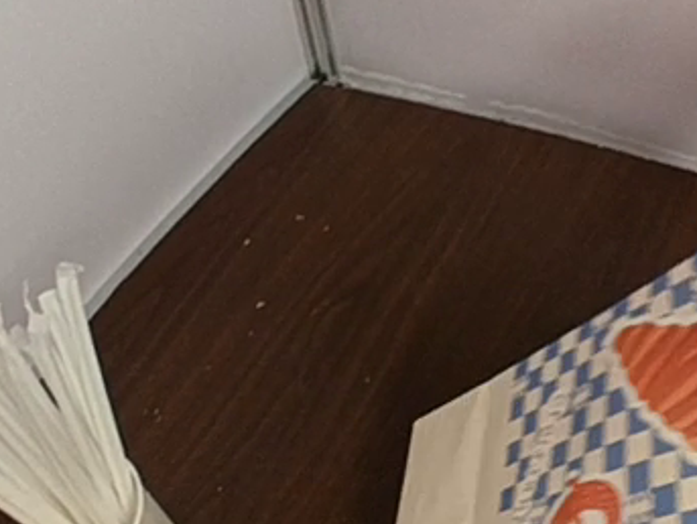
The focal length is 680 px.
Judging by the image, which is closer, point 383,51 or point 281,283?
point 281,283

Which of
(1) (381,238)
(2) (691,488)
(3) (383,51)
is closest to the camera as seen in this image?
(2) (691,488)

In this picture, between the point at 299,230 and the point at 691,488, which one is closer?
the point at 691,488

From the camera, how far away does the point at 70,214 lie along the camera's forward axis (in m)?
0.650

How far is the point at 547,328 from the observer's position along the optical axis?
551mm

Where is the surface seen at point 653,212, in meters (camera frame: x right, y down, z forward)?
(0.293, -0.050, 0.613)

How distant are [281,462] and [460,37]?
0.518 m

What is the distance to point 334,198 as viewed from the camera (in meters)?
0.709

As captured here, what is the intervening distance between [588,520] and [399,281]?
38.9cm

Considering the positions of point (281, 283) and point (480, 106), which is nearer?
point (281, 283)

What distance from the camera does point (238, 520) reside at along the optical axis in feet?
1.607

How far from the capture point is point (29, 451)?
37.9 centimetres

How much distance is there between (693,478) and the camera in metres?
0.202

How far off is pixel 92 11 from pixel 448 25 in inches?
15.65

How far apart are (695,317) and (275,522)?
35.6 cm

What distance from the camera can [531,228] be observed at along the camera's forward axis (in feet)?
2.062

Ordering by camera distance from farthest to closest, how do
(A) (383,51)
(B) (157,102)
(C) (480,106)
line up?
(A) (383,51) → (C) (480,106) → (B) (157,102)

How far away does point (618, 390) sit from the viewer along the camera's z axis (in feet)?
0.850

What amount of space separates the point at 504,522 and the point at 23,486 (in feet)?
0.968

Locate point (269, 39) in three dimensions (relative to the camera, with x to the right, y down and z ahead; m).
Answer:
(-0.103, -0.275, 0.820)

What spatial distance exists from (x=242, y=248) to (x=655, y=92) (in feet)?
1.520

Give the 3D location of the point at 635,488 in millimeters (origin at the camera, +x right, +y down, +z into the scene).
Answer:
(103, 84, 225)

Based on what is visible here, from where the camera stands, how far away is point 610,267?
580 millimetres
